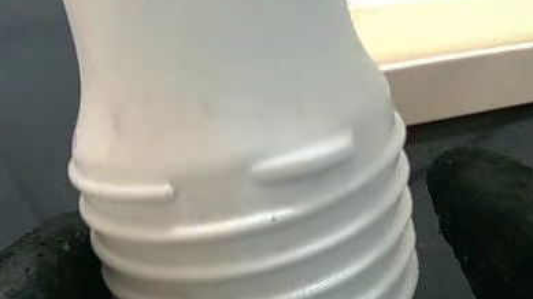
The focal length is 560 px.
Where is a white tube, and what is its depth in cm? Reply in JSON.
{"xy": [239, 169], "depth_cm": 6.9}
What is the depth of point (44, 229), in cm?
8.0
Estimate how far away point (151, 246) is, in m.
0.071
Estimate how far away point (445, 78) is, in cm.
24.2
